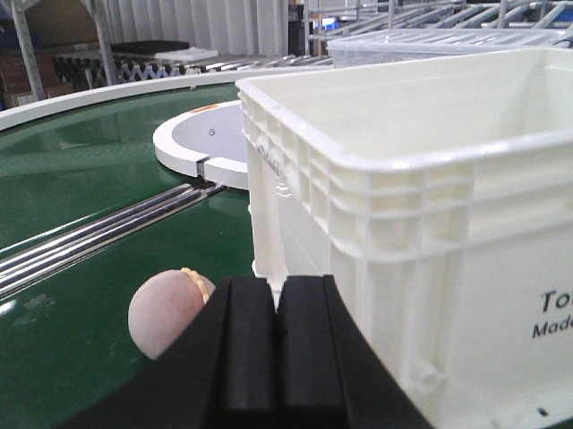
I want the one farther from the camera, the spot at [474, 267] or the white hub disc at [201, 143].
white hub disc at [201, 143]

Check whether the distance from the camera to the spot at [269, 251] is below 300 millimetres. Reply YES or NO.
NO.

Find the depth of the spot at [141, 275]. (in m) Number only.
0.528

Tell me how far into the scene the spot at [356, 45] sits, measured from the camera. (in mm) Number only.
1186

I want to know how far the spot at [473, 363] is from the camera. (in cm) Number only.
28.0

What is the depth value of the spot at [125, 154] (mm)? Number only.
972

